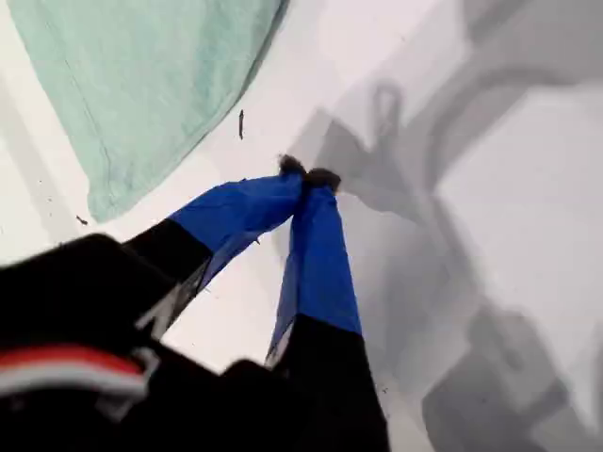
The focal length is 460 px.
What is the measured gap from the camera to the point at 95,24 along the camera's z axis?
0.220m

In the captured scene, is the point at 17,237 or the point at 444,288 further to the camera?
the point at 17,237

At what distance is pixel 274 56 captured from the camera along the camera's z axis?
6.53 inches

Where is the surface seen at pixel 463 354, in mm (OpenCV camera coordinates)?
(53, 41, 149)

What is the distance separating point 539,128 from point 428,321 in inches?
2.68

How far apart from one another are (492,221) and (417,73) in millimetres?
49

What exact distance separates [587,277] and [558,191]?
0.024 metres

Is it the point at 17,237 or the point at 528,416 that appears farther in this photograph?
the point at 17,237

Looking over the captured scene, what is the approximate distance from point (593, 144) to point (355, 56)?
0.072m

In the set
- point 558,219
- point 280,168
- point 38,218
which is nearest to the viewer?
point 558,219

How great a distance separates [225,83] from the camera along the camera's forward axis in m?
0.180

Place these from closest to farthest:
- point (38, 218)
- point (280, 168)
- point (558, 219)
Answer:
point (558, 219)
point (280, 168)
point (38, 218)

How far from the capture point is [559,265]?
127 mm

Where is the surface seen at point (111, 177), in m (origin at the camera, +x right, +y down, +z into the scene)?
(-0.099, -0.026, 0.246)

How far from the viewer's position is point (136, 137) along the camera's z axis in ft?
0.736

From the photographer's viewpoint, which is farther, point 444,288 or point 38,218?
point 38,218

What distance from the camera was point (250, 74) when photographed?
17.3 cm

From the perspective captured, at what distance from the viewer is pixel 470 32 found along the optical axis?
0.416ft

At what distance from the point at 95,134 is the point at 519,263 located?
21.1 cm

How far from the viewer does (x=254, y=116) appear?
17.7cm

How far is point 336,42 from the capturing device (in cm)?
15.1

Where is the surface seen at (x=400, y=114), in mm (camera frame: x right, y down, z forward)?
(32, -35, 143)
